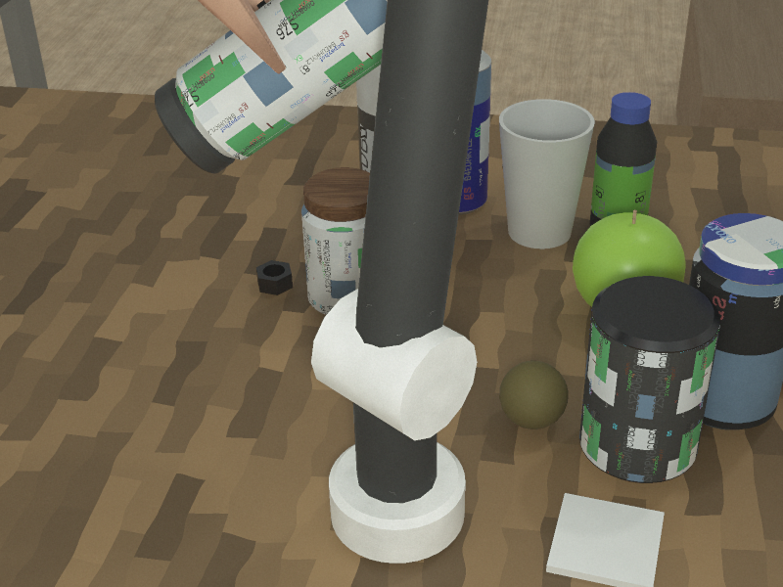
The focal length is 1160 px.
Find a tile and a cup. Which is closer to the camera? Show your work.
Tile: pixel (606, 542), depth ~ 66.9 cm
Cup: pixel (543, 168), depth ~ 88.3 cm
Compare the depths: 66.9 < 88.3
Closer: tile
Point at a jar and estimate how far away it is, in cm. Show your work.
Position in the image: (334, 234)
Edges: (323, 313), (338, 167)
Apparent size = sqrt((338 - 323)**2 + (313 - 167)**2) = 147 px
Actual size ~ 10.8 cm
Depth = focal length * actual size / apparent size = 1160 * 10.8 / 147 = 85.2 cm
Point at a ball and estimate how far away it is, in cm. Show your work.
Position in the image: (533, 394)
Edges: (499, 395), (567, 395)
Apparent size = 567 - 499 = 68 px
Actual size ~ 4.3 cm
Depth = focal length * actual size / apparent size = 1160 * 4.3 / 68 = 73.4 cm
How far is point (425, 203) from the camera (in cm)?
56.0
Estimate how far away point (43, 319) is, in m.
0.869
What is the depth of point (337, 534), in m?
0.679
